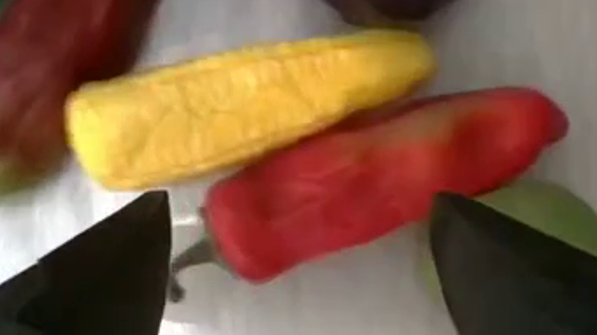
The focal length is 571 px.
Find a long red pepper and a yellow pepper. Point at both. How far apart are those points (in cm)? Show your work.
Long red pepper: at (383, 176), depth ≈ 16.1 cm
Yellow pepper: at (243, 111), depth ≈ 16.2 cm
Offset across the image ≈ 4.4 cm
Depth offset = 16.2 − 16.1 = 0.1 cm
Distance = √(offset across the image² + depth offset²) = √(4.4² + 0.1²) = 4.4 cm
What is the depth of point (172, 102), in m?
0.162
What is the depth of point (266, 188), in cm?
16.4
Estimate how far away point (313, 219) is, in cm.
16.1
